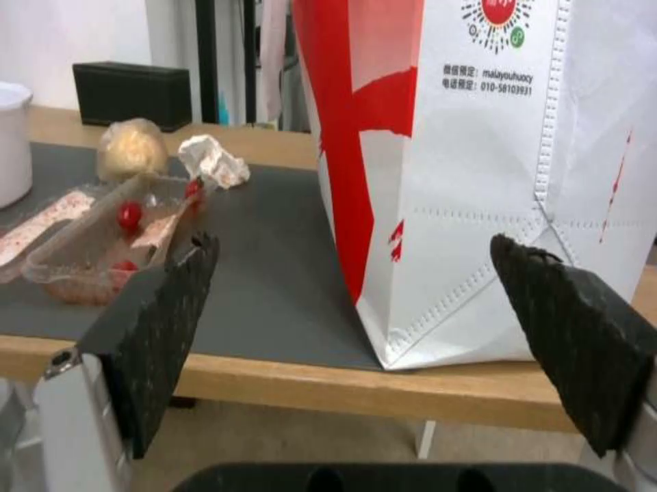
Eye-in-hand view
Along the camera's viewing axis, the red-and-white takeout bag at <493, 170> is 219 millimeters out.
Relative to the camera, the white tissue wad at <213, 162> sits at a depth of 490 millimeters.
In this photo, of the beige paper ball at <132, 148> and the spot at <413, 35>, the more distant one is the beige paper ball at <132, 148>.
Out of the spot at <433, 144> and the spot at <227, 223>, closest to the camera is the spot at <433, 144>.
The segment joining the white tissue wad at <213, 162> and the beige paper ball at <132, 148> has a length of 109 millimeters.
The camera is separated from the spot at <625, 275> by 247 millimeters.
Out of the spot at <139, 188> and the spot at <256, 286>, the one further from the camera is the spot at <139, 188>.
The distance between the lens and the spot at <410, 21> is 201 millimeters.
